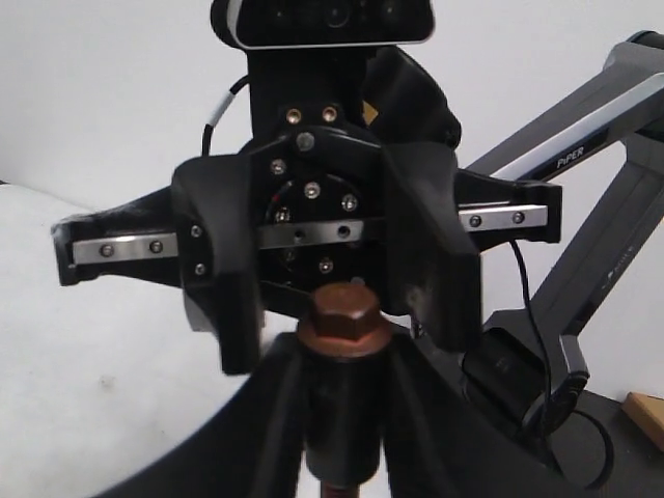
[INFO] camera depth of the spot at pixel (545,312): 489 mm
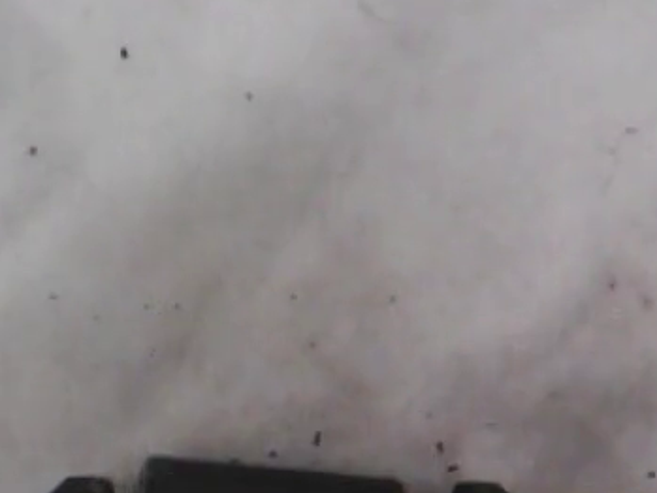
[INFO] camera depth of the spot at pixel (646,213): 133 mm
